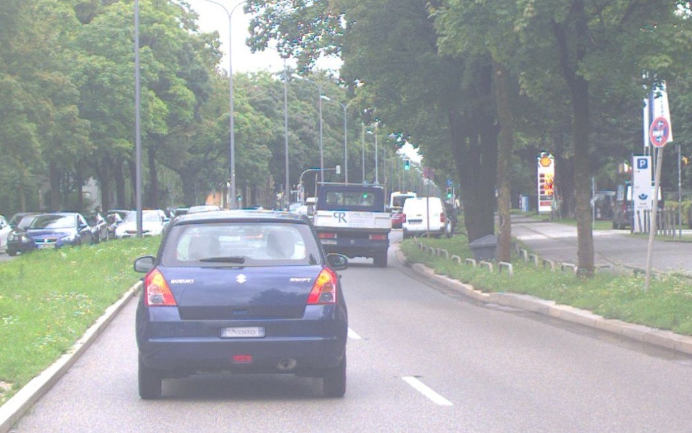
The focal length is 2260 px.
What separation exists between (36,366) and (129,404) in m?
2.86

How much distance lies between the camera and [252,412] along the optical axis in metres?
16.9

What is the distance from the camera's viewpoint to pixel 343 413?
17.0m

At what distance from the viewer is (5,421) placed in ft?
51.1

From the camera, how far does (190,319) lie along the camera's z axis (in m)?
17.0

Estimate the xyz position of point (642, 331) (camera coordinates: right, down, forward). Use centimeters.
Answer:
(348, 133, 2648)

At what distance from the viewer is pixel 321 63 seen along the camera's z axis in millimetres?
60507

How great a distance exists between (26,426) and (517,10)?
1994 cm

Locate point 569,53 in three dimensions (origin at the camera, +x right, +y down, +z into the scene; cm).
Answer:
(350, -254, 3552)

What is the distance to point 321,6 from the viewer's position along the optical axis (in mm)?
61295

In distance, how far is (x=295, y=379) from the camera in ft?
57.7

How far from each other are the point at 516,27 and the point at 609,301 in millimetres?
6477

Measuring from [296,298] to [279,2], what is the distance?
44.8 metres

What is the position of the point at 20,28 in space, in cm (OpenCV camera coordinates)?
(-1094, -628, 7584)

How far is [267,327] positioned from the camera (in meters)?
16.9

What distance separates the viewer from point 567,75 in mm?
36337

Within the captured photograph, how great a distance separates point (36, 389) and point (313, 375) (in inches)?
98.4
